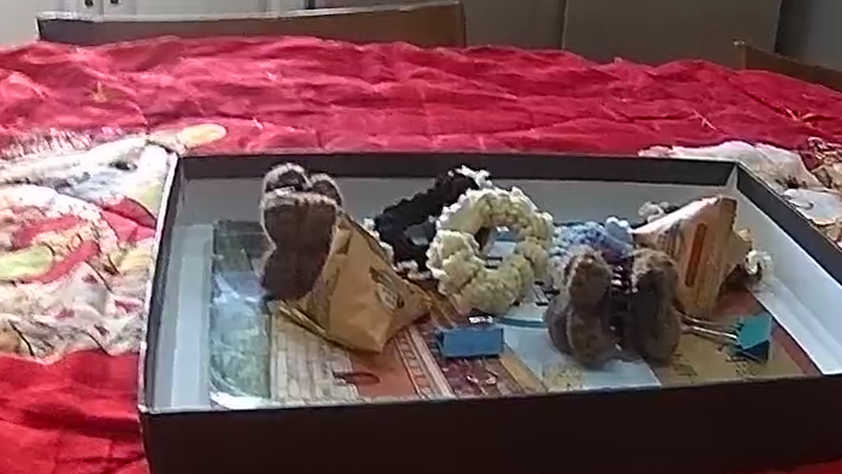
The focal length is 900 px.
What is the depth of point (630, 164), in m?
0.468
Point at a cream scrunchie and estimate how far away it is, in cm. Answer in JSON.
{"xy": [485, 286], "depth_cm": 36.6}
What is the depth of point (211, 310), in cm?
37.7
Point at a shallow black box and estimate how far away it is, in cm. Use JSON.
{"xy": [425, 449], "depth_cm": 28.0}
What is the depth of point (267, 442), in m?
0.272
